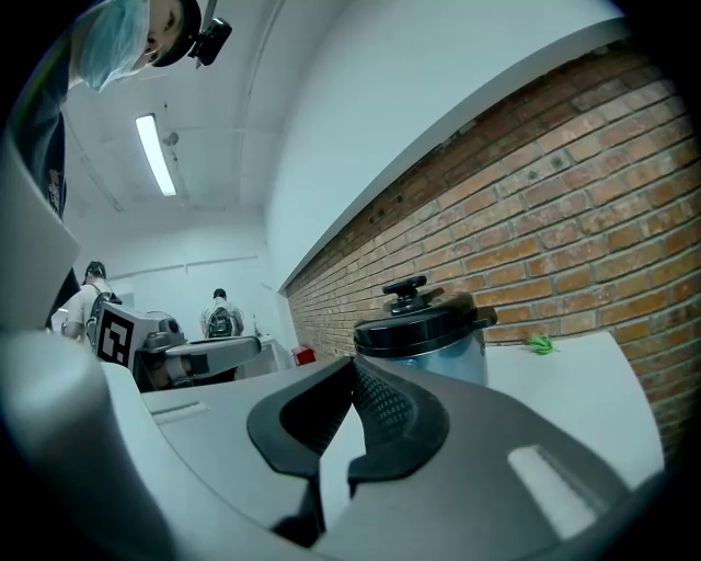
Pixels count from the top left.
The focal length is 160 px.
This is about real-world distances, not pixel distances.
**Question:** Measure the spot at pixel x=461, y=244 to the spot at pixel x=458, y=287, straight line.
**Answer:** Approximately 14.3 centimeters.

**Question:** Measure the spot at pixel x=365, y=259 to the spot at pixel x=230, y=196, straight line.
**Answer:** Approximately 303.8 centimeters.

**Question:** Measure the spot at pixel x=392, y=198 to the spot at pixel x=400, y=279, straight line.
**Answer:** Approximately 35.8 centimeters.

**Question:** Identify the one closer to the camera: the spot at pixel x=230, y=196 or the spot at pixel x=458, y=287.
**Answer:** The spot at pixel x=458, y=287 is nearer.

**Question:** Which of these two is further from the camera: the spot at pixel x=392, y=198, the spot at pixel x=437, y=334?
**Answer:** The spot at pixel x=392, y=198.

